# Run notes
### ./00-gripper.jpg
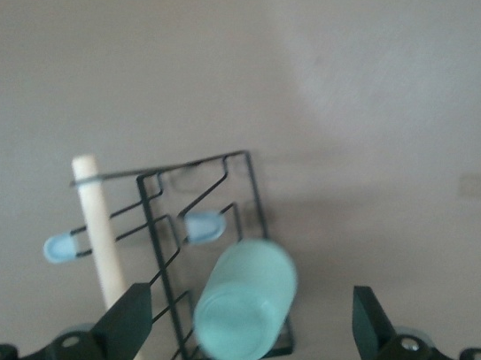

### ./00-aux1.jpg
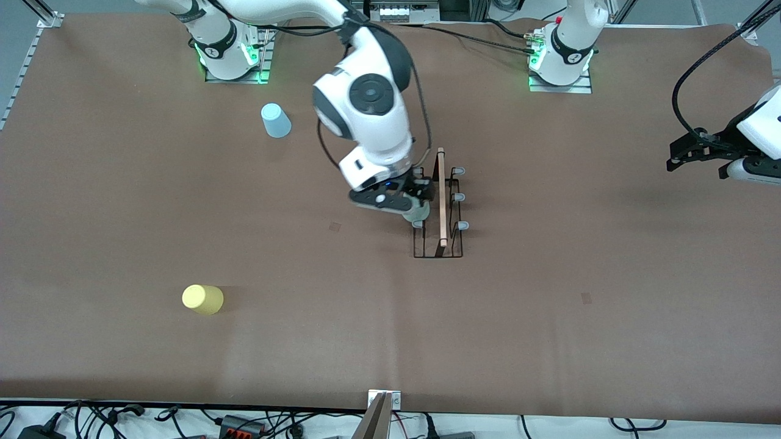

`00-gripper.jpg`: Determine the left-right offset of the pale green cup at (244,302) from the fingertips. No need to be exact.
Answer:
Left by 1 centimetre
